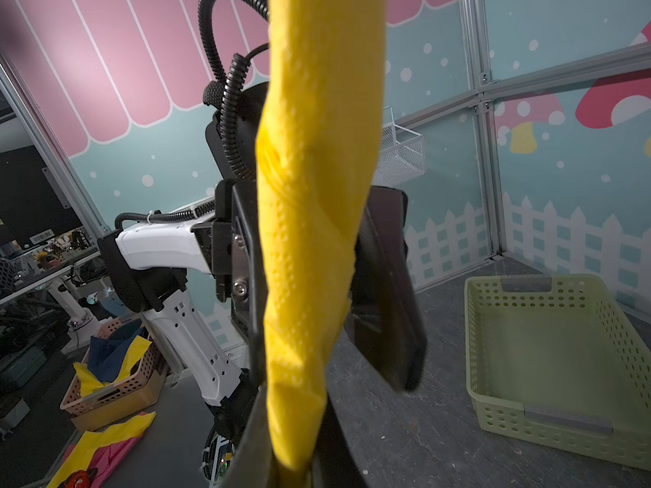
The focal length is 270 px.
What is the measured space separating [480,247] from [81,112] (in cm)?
112.1

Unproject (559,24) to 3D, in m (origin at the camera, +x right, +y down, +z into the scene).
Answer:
(0.426, -0.379, 0.541)

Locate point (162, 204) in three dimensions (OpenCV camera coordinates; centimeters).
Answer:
(-42.0, -9.6, 65.6)

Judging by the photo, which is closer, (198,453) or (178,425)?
(198,453)

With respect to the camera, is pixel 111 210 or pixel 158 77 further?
pixel 111 210

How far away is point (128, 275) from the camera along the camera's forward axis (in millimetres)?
348

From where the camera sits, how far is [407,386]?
0.234 ft

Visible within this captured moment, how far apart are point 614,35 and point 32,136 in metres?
1.12

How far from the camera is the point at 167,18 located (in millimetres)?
544

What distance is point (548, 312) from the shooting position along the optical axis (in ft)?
2.02

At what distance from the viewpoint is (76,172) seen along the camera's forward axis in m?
0.59

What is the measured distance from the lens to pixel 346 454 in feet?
0.21

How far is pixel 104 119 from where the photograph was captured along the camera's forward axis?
571 mm

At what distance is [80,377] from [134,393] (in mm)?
156

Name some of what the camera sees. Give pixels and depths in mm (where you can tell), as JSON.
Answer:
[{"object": "pale green perforated basket", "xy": [553, 359], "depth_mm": 537}, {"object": "paper", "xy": [313, 212]}]

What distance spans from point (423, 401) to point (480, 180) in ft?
1.91

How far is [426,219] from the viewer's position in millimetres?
826

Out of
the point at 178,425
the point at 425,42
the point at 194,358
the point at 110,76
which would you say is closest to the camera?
the point at 194,358
